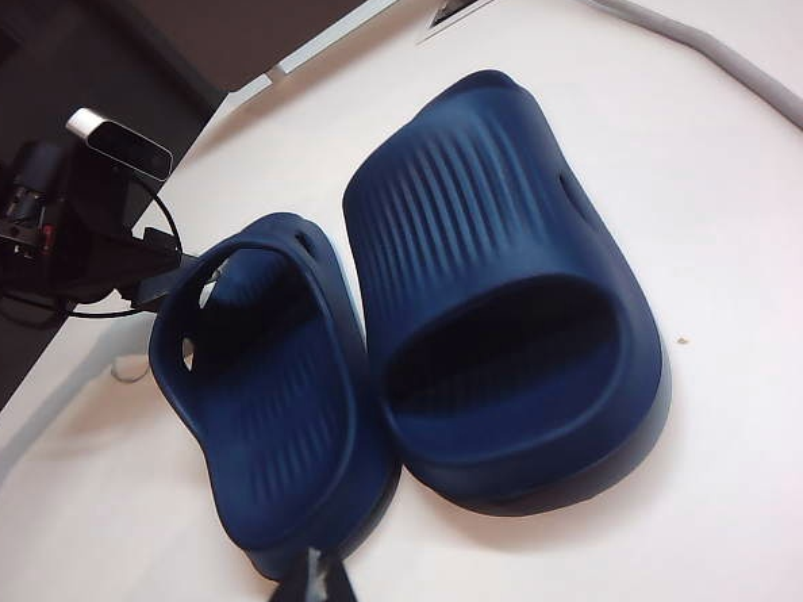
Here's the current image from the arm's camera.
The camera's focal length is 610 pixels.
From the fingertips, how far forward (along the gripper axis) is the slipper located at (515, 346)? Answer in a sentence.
The slipper located at (515, 346) lies ahead of the gripper tips, along the gripper axis, by 5.0 in.
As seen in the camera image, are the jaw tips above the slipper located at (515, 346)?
No.
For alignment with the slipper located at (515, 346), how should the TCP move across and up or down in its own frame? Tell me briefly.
It's 2.2 in right and 1.8 in down.
